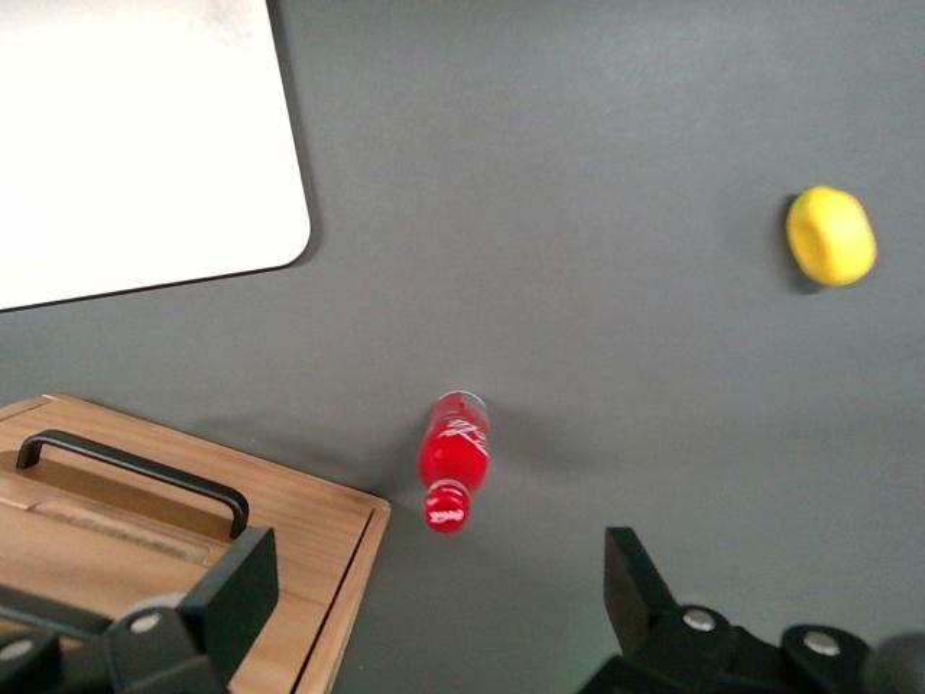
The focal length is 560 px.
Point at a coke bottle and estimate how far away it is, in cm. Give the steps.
Pixel: (454, 451)
Endpoints: (419, 461), (487, 461)
Size in pixels = 487 - 419 = 68 px
Physical size ≈ 4.9 cm
Distance = focal length · physical size / size in pixels = 560 · 4.9 / 68 = 40.4 cm
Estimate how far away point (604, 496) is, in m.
0.534
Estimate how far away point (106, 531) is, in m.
0.361
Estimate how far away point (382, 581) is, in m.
0.553
